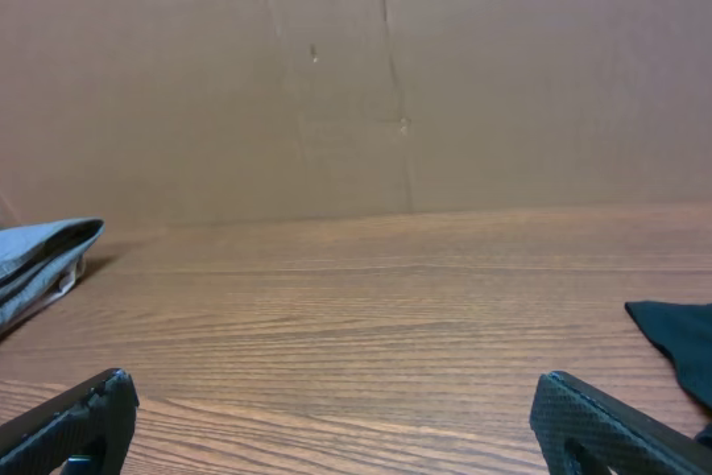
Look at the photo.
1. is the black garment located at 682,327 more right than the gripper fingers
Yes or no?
yes
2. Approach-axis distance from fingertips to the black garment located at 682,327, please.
roughly 20 centimetres
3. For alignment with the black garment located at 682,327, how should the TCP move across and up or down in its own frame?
27 centimetres to the right, then 13 centimetres down
